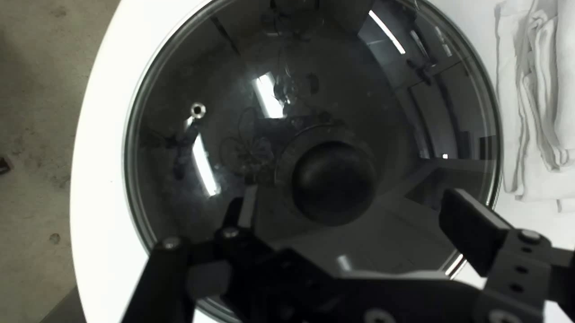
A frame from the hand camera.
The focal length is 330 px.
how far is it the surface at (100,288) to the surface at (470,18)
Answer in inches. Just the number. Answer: 18.6
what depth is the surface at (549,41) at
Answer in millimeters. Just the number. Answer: 286
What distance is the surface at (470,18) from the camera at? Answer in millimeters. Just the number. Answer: 324
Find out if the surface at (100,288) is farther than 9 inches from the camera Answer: Yes.
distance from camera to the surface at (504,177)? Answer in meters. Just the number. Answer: 0.353
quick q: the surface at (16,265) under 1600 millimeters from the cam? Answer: Yes.
